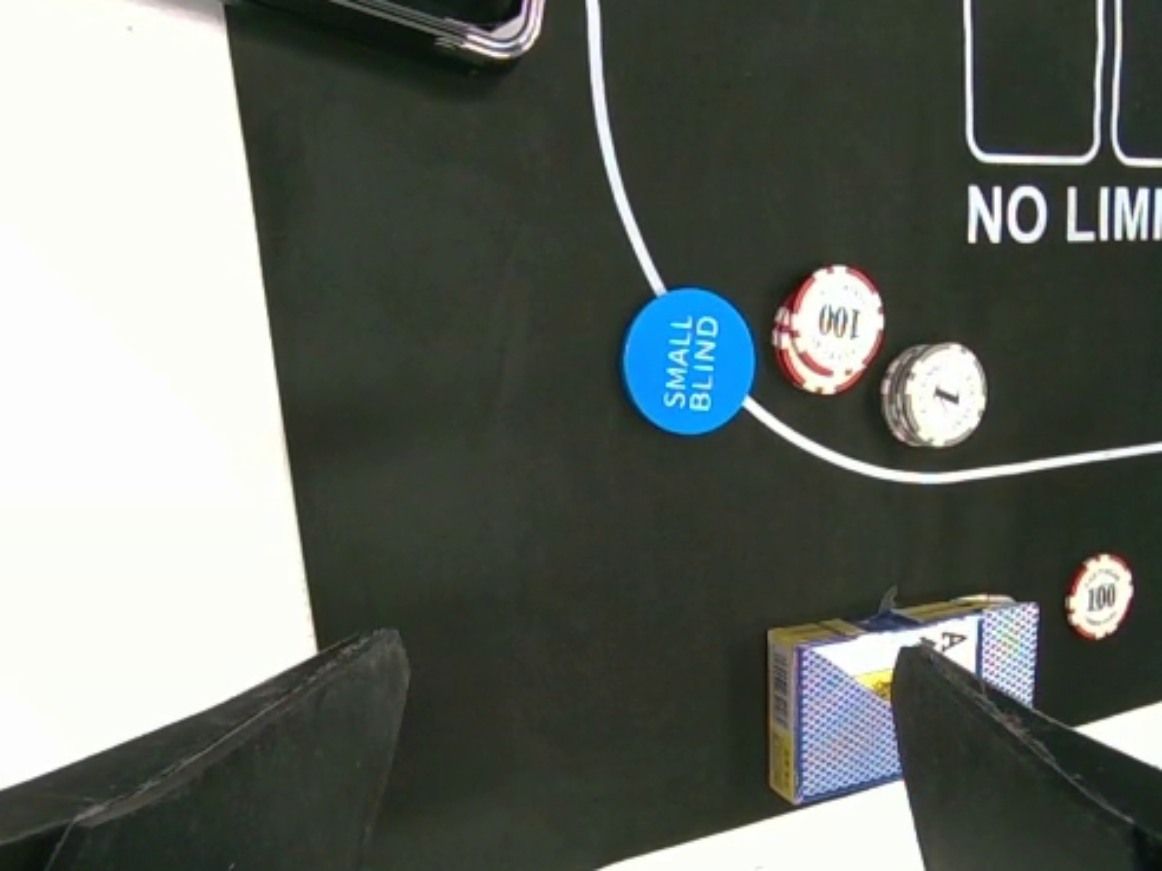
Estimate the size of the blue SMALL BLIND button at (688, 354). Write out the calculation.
Physical size: about 5.0 cm
Endpoints: (688, 289), (688, 435)
Size in the image = 435 - 289 = 146 px
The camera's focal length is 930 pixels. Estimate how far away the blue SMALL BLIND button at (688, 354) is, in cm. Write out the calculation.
Depth = focal length * physical size / size in the image = 930 * 5.0 / 146 = 31.8 cm
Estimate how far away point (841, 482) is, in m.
0.364
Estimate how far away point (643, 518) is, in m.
0.332
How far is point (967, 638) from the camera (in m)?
0.377
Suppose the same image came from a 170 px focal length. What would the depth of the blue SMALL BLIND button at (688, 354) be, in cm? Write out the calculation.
Depth = focal length * physical size / size in the image = 170 * 5.0 / 146 = 5.8 cm
